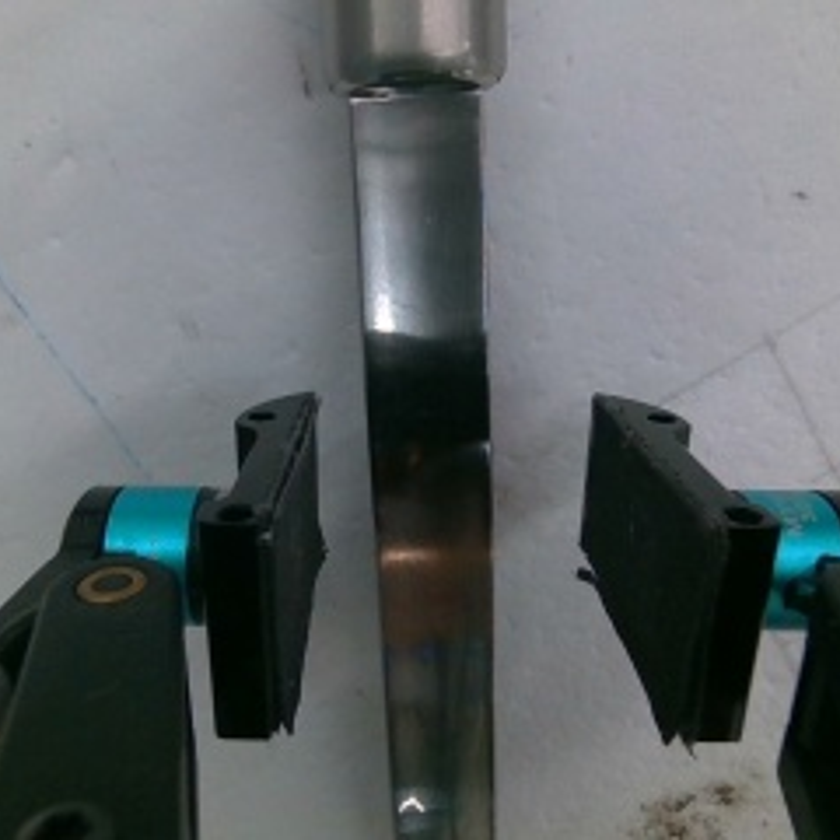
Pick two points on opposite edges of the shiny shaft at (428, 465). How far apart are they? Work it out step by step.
Physical span ≈ 1.4 cm
Edge pixels: (373, 468), (488, 463)
Span in pixels = sqrt((488 - 373)^2 + (468 - 463)^2) = 115 px
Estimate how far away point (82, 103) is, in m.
0.109
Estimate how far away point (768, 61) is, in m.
0.105
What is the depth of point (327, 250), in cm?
11.4
